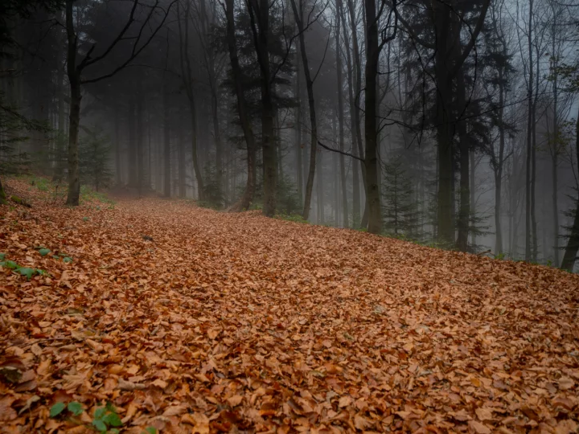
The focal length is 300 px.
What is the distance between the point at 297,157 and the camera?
26789 mm

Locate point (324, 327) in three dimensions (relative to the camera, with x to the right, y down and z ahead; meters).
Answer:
(0.44, 1.43, 3.94)

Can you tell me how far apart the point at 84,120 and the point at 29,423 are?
4992 centimetres

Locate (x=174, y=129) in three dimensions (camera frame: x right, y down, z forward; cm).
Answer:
(-1135, -853, 2922)

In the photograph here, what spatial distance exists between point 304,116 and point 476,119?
1142 cm

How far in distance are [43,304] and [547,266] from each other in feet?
31.2

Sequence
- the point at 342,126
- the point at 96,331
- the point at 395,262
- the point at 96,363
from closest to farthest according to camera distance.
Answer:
the point at 96,363 < the point at 96,331 < the point at 395,262 < the point at 342,126

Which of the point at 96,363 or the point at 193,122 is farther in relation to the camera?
the point at 193,122

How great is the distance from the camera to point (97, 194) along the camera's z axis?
64.1 feet

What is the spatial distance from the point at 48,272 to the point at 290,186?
15388 millimetres

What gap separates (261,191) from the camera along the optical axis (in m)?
19.8

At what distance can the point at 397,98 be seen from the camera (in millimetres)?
27938

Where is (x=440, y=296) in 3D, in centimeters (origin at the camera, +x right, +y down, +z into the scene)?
(243, 128, 502)

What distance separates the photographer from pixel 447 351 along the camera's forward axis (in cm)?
354

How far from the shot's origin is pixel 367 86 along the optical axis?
32.7 ft

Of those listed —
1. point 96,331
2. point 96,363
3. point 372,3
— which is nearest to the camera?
point 96,363

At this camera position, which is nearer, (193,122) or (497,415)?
(497,415)

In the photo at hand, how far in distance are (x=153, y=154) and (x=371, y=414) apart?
45.3 meters

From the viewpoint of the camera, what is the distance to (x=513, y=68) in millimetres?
13368

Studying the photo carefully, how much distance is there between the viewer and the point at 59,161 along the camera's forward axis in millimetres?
18411

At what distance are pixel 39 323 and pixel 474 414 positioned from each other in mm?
3968

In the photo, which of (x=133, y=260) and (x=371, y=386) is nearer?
(x=371, y=386)

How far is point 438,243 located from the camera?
457 inches
